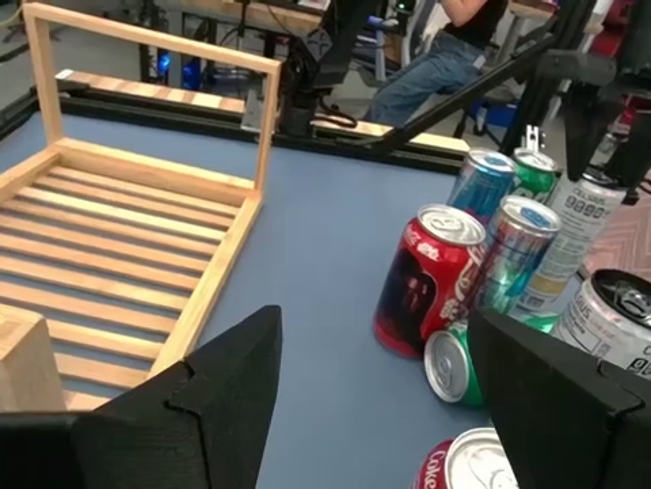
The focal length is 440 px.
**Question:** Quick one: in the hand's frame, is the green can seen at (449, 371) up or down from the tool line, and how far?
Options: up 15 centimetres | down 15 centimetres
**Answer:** down 15 centimetres

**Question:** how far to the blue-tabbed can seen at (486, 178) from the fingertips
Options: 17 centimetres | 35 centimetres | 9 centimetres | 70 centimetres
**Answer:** 35 centimetres

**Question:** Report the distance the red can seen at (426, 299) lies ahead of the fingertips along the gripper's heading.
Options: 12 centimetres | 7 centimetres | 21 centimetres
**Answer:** 21 centimetres

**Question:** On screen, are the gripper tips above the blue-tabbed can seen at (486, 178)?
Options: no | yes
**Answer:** no

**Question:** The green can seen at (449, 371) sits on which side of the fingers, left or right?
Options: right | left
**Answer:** right

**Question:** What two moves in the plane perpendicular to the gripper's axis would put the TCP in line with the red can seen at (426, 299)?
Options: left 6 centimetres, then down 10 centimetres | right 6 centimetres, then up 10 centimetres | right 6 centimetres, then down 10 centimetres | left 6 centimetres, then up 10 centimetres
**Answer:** right 6 centimetres, then down 10 centimetres

